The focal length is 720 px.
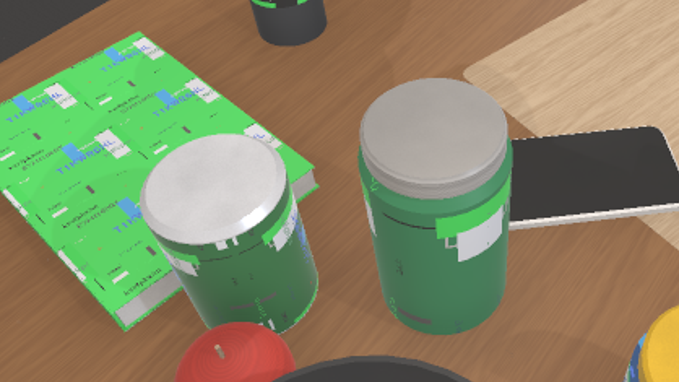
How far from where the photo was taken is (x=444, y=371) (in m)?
0.318

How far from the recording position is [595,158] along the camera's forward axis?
0.491 metres

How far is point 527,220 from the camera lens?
1.531 feet

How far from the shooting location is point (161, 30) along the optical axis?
665 millimetres

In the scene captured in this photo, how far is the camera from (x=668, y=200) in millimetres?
458

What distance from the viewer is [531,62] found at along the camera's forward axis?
0.576 meters

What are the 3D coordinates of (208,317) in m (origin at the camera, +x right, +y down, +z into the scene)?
(-0.072, 0.072, 0.438)

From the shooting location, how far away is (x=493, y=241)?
0.371 metres

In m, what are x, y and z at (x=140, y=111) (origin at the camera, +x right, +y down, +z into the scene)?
(-0.143, -0.059, 0.566)

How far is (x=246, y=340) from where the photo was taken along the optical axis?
39.0cm

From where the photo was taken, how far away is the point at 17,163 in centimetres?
54.8

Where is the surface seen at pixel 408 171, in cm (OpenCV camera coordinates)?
(3.2, -0.9, 32.9)
